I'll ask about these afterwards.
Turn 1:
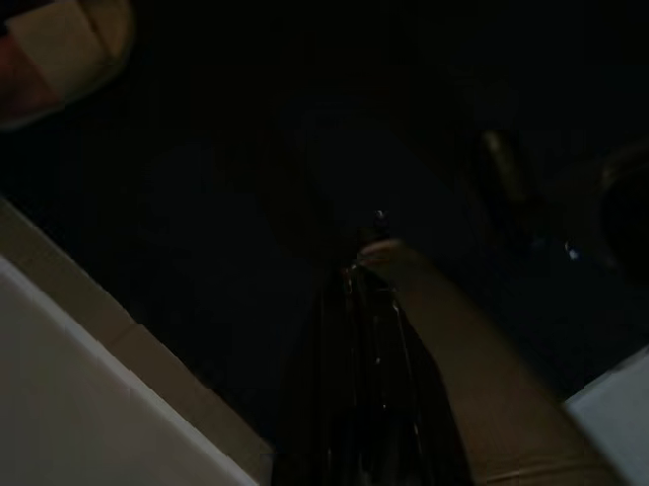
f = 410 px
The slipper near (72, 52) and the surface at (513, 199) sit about 57 centimeters from each other.
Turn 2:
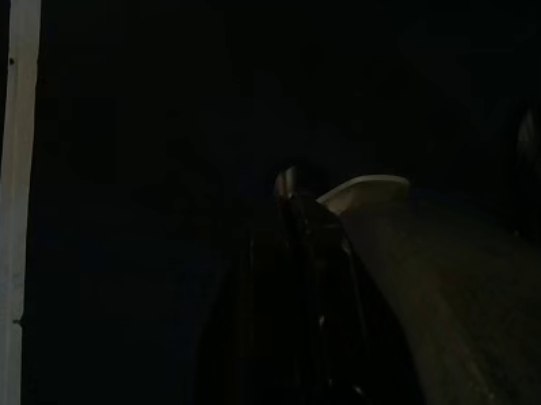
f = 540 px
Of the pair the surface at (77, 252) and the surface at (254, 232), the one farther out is the surface at (77, 252).
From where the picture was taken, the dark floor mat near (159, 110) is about 59 centimeters away.
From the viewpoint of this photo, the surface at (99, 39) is 58 centimeters away.
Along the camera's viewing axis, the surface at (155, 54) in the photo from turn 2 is 58 centimeters out.
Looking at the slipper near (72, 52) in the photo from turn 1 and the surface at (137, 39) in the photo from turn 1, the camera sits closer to the slipper near (72, 52) in the photo from turn 1.
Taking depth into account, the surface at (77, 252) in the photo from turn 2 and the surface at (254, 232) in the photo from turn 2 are 57 centimeters apart.
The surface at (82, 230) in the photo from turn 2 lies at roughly 61 centimeters from the camera.
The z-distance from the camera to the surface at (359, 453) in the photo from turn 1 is 7 centimeters.
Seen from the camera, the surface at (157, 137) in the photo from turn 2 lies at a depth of 60 centimeters.
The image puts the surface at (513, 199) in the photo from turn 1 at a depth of 57 centimeters.
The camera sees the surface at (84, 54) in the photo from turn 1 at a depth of 45 centimeters.
